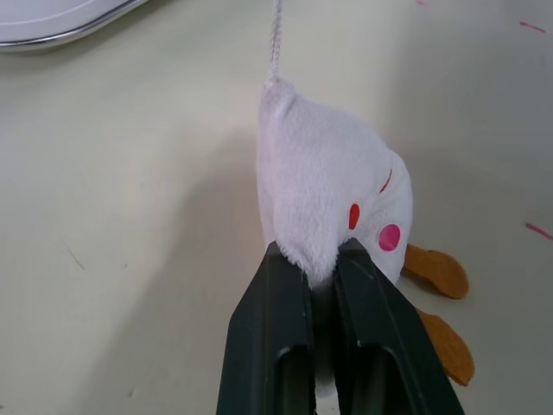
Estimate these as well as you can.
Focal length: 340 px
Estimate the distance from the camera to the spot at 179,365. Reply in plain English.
Roughly 97 mm from the viewpoint.

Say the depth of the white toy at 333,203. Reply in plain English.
Roughly 78 mm from the viewpoint.

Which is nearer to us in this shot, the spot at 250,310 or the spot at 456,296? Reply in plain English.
The spot at 250,310 is nearer.

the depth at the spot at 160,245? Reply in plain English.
Maybe 115 mm.

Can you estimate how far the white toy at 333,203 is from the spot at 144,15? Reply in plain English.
About 158 mm, straight-line.

